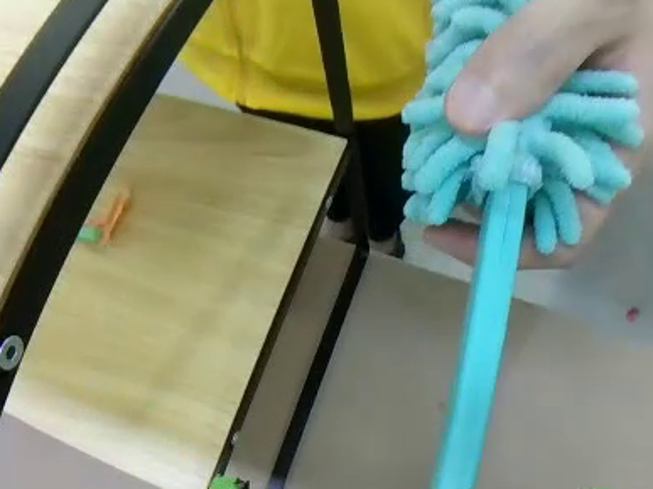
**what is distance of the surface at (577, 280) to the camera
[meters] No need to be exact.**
~1.32 m

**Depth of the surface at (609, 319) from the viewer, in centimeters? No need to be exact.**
~128 cm

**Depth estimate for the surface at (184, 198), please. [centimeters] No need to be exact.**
~32 cm

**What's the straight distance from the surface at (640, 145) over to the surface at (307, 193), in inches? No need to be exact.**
~7 in

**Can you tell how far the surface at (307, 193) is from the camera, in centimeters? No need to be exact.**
~31 cm

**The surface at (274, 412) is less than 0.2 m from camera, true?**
No

